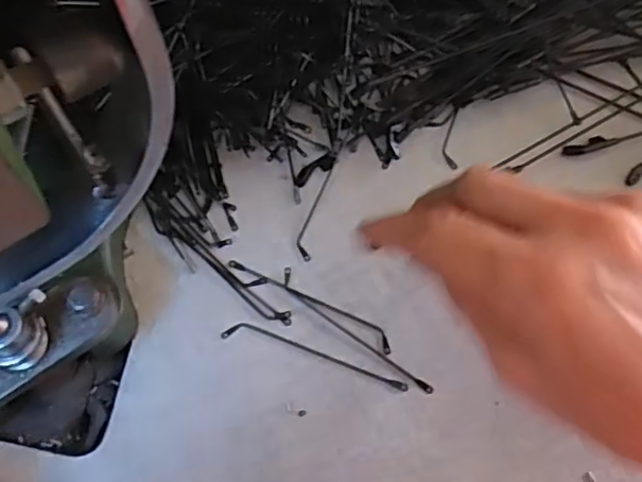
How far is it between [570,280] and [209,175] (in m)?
0.20

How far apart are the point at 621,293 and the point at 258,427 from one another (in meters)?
0.16

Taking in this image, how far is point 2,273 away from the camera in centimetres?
21.2

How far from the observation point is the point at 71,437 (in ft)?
0.95

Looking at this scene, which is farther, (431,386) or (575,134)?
(575,134)

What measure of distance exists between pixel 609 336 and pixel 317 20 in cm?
20.1

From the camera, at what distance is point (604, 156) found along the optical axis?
34.2 cm

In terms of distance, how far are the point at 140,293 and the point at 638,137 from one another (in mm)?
265

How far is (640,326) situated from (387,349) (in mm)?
126

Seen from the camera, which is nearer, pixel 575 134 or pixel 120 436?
pixel 120 436

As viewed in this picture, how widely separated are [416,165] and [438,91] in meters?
0.04

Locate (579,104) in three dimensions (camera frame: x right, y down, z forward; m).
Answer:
(0.133, -0.070, 0.346)

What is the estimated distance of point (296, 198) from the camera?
33.4 centimetres

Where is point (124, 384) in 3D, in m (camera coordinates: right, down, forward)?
(-0.089, 0.065, 0.293)

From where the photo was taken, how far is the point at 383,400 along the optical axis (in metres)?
0.29

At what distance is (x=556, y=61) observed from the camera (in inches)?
14.28

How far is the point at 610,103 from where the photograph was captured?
34.6 centimetres

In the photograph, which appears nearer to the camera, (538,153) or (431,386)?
(431,386)

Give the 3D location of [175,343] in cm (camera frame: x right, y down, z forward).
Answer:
(-6.7, 4.7, 30.0)

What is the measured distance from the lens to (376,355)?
11.83 inches

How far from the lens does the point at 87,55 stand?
0.16 m
